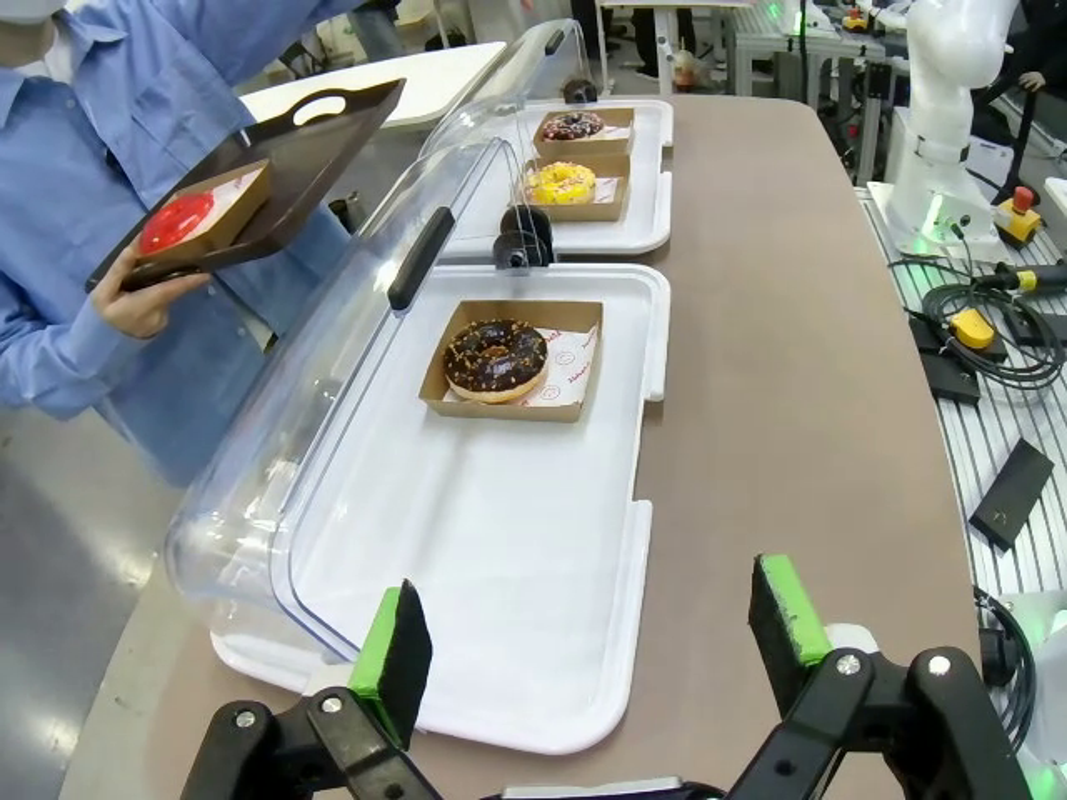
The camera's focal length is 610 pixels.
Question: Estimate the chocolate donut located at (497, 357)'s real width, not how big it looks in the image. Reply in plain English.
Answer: 9.0 centimetres, roughly.

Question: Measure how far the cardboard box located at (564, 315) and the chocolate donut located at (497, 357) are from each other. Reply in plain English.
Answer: Just about 8.3 centimetres.

